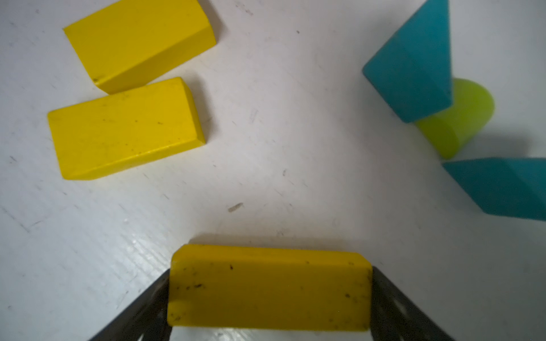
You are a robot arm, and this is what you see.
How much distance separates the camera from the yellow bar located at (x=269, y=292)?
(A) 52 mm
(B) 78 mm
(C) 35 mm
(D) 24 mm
(B) 78 mm
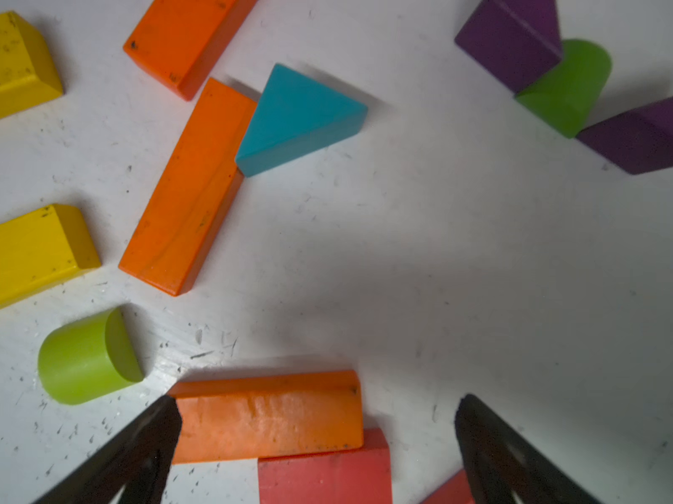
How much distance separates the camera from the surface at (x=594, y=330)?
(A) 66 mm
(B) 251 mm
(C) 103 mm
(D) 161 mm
(D) 161 mm
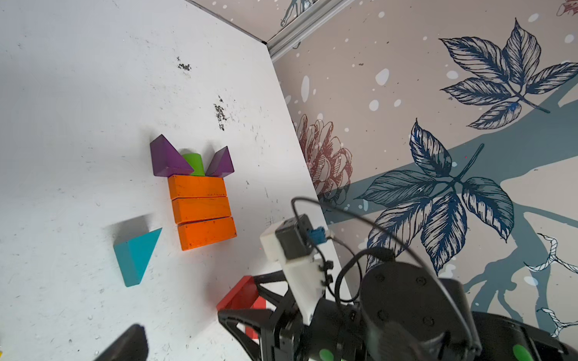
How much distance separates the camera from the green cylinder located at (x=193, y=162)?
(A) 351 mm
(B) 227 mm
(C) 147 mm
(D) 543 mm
(A) 351 mm
